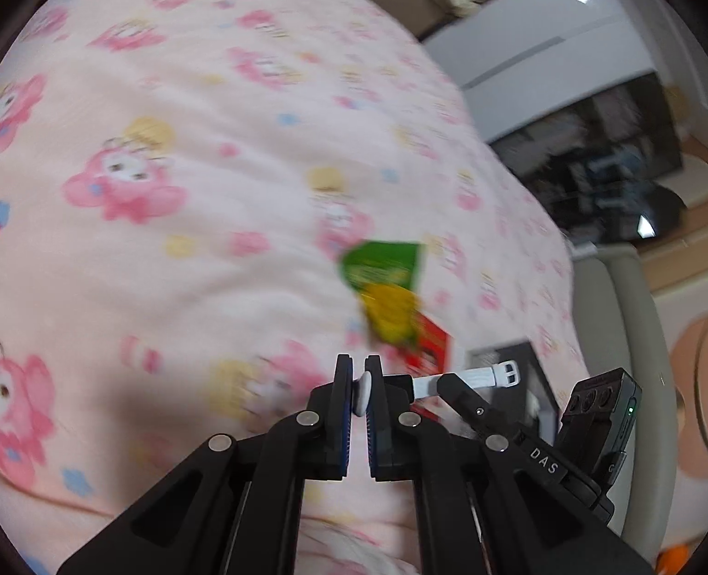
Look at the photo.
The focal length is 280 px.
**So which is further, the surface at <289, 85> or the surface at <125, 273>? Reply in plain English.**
Farther: the surface at <289, 85>

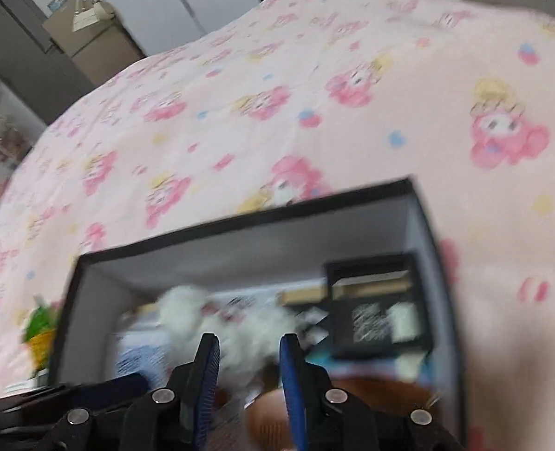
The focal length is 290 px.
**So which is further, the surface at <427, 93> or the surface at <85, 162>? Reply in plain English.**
Farther: the surface at <85, 162>

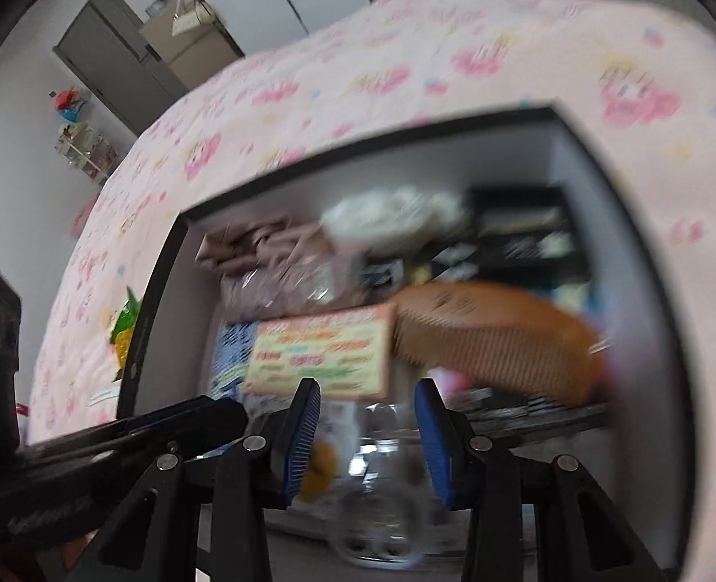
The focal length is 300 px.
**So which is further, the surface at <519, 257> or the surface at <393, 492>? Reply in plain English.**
Farther: the surface at <519, 257>

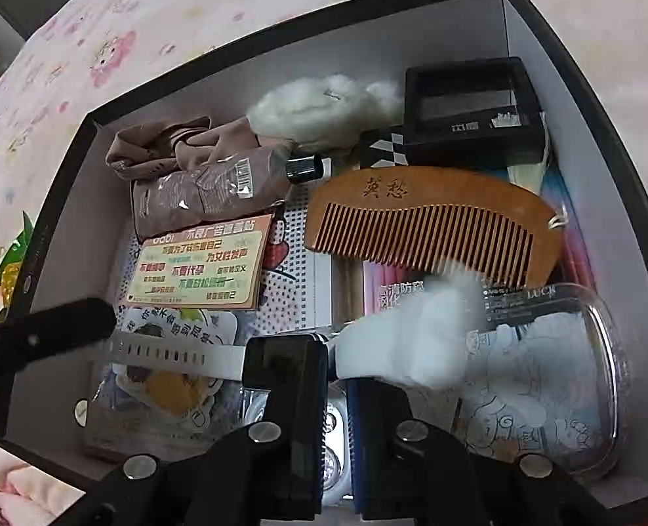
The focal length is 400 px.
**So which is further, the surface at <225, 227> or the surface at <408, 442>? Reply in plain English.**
Farther: the surface at <225, 227>

